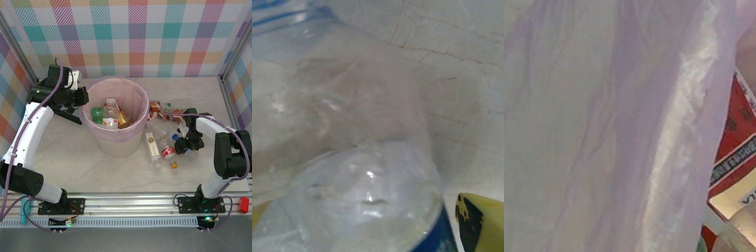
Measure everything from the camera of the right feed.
- depth reading for the point at 728,48: 9 cm
- the point at 509,34 to the point at 671,178 depth separation: 30 cm
- the point at 524,217 rearward offset from the point at 690,119: 25 cm
